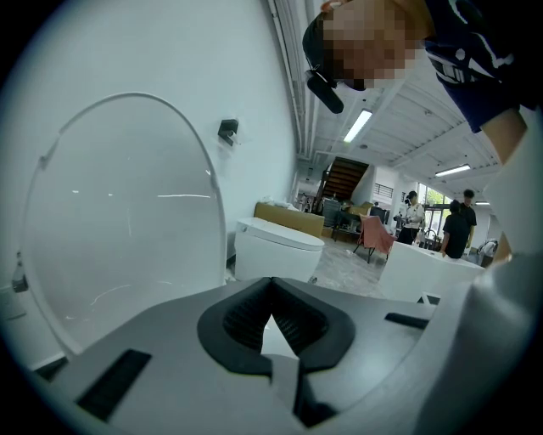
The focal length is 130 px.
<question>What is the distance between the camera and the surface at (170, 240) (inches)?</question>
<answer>Close to 8 inches.</answer>
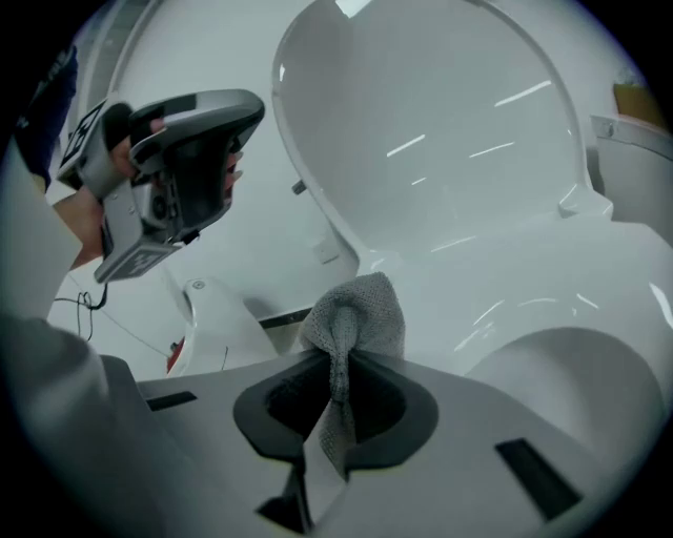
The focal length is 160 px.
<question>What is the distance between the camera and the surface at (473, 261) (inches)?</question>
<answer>Close to 5 inches.</answer>
